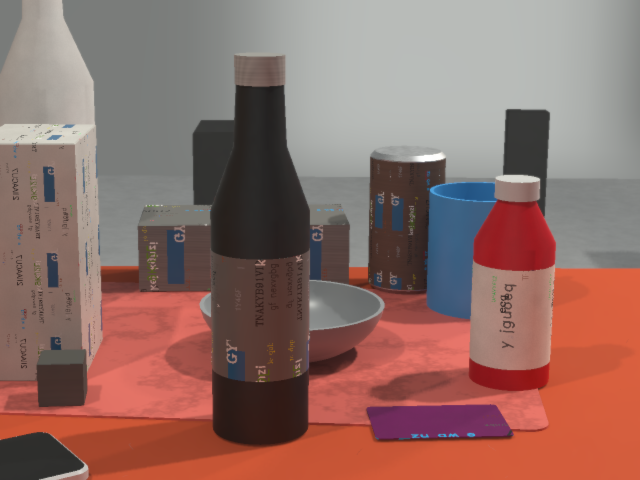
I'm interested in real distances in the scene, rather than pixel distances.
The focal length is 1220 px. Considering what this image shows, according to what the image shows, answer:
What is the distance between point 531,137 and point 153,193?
176.1 centimetres

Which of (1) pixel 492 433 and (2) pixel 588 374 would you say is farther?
(2) pixel 588 374

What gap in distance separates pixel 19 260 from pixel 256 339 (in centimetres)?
19.8

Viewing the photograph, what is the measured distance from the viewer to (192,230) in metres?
1.057

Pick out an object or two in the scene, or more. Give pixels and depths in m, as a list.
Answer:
- block [62, 378]: 0.792 m
- box [48, 245]: 0.821 m

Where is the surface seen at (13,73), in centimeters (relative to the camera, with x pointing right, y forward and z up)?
(-23.9, 95.3, 13.0)

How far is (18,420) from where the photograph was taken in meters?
0.776

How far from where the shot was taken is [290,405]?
2.425 feet

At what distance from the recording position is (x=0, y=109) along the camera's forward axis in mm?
968

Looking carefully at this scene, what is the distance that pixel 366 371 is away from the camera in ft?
2.851

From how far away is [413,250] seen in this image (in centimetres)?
105.4

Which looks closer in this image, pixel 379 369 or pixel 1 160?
pixel 1 160

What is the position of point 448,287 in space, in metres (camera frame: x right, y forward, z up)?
(0.105, 1.000, -0.039)

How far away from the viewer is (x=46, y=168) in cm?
80.9

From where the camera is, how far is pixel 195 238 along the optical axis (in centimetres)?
105.9

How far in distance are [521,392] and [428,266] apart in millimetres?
216

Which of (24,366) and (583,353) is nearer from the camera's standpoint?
(24,366)

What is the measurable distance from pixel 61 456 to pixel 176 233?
0.379 metres
